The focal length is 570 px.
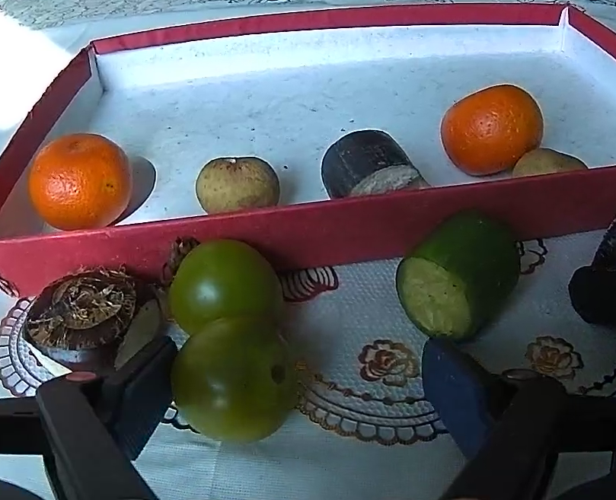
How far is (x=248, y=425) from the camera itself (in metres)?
0.138

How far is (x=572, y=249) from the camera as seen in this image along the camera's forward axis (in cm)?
19.8

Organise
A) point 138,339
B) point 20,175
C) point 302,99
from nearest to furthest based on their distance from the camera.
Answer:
point 138,339 < point 20,175 < point 302,99

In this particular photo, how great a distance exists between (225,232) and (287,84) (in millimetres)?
165

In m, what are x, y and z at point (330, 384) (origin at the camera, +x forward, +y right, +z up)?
(0.165, 0.007, -0.040)

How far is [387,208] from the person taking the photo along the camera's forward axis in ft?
0.589

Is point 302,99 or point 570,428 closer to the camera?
point 570,428

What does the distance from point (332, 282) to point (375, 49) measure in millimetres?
194

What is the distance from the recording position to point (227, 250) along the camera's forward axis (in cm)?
16.9

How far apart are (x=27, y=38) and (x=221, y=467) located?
1.529 feet

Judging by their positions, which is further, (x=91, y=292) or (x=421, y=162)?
(x=421, y=162)

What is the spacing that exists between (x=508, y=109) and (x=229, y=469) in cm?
16.5

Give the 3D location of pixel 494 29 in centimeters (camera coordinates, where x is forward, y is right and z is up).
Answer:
(33.1, 12.0, 13.9)

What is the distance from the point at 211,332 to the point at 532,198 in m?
0.115

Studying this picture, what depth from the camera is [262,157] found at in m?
0.261

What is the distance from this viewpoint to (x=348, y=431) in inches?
5.97

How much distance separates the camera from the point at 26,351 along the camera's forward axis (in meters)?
0.176

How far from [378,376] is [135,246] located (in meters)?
0.085

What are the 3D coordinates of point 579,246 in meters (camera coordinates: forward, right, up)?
(0.200, 0.103, 0.000)

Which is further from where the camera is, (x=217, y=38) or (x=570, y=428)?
(x=217, y=38)

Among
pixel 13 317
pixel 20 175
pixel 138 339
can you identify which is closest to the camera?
pixel 138 339

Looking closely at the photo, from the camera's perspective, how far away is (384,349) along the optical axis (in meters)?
0.174

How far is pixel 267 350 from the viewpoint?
0.143 metres
